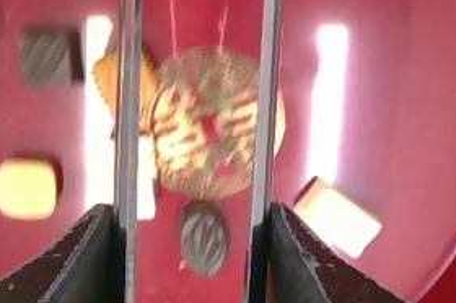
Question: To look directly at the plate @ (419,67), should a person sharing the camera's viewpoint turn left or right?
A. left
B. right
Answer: B

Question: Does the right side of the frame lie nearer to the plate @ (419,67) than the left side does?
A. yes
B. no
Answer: A

